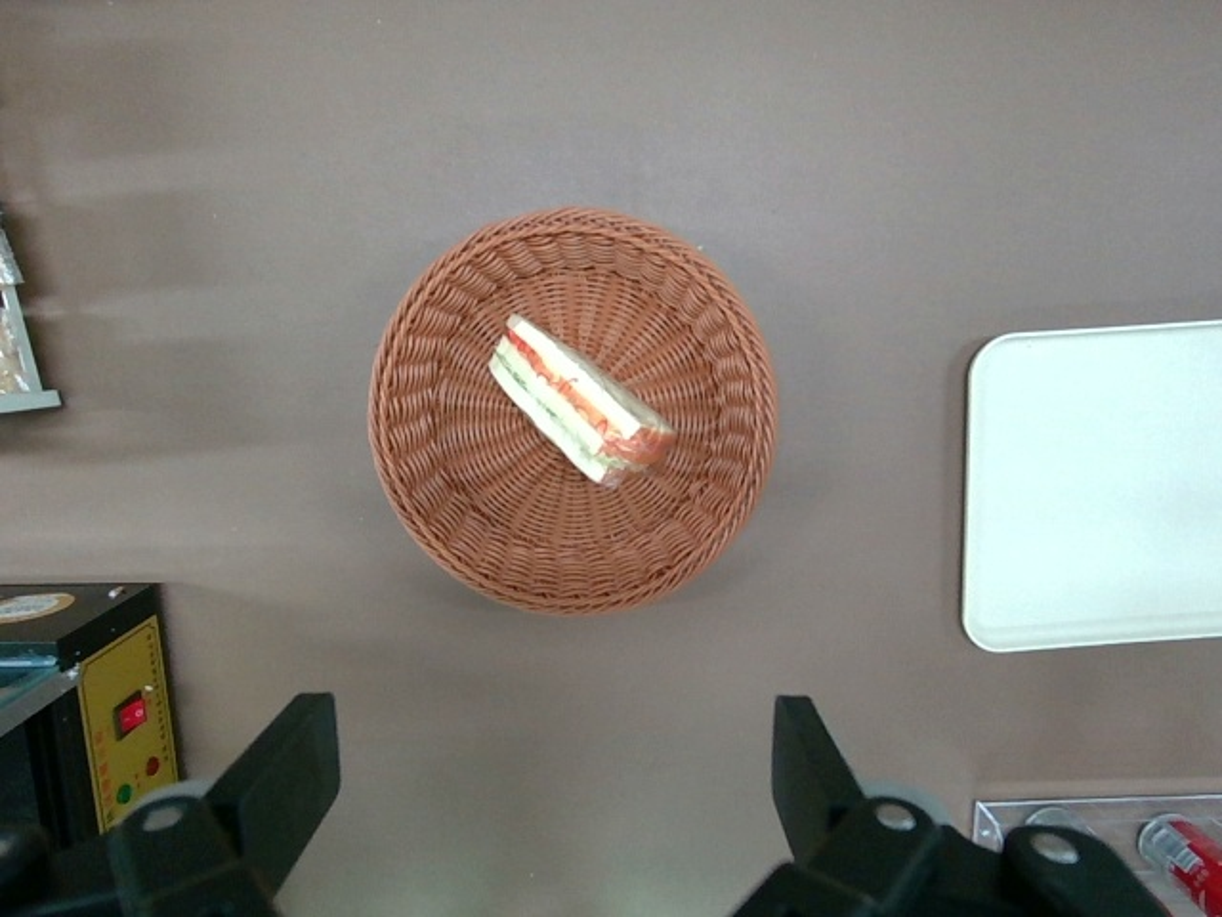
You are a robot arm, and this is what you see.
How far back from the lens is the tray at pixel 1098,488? About 60.4 centimetres.
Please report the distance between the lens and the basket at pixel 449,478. Roughly 58.2 centimetres.
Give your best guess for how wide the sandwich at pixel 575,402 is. 5.4 centimetres, roughly.
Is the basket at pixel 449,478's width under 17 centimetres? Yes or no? no
